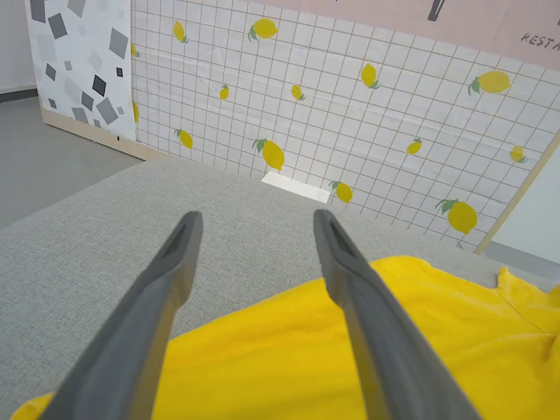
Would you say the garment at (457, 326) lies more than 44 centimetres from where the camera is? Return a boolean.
false
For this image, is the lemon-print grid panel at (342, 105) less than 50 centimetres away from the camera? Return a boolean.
false
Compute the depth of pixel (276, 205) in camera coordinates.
The depth of pixel (276, 205) is 39.2 centimetres.
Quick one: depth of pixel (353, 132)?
Pixel (353, 132) appears at a camera distance of 84.3 centimetres.
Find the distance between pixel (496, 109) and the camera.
Pixel (496, 109) appears at a camera distance of 72.9 centimetres.
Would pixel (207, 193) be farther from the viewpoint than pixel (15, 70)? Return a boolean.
false
